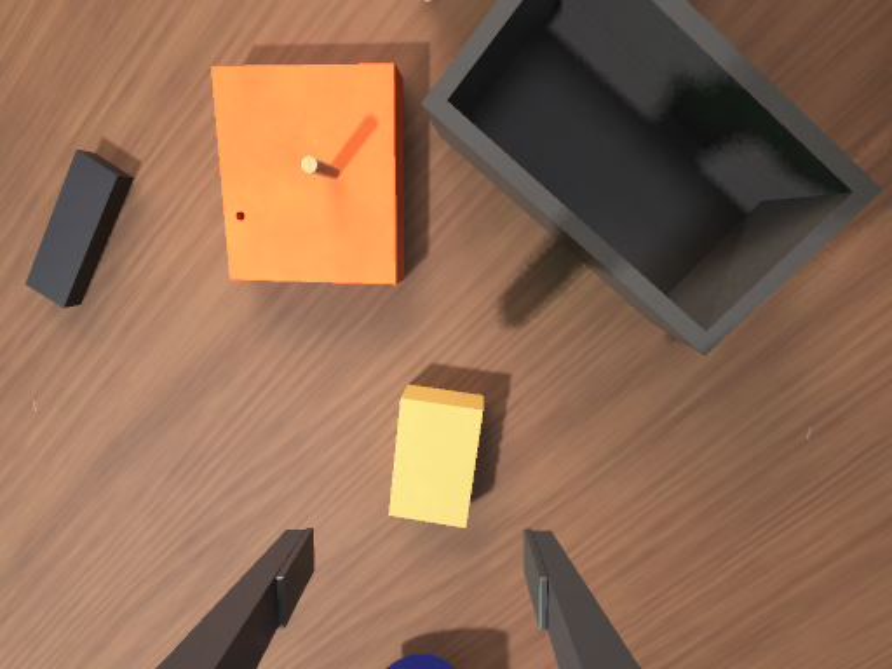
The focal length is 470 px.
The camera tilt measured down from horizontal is 76 deg.
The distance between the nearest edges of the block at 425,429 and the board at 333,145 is 5.2 cm.
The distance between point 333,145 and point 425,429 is 12.9 cm.
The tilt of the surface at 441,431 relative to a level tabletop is 0 deg.
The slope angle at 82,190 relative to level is 0 deg.
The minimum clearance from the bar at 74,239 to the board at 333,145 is 5.3 cm.
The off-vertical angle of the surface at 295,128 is 90 deg.
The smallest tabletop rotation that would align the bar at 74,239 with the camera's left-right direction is 58 deg.
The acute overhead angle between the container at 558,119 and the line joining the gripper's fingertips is 40 deg.
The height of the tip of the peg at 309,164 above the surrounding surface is 2.6 cm.
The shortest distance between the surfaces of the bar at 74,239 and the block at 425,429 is 16.2 cm.
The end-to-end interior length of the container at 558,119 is 11.4 cm.
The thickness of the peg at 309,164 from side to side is 0.6 cm.
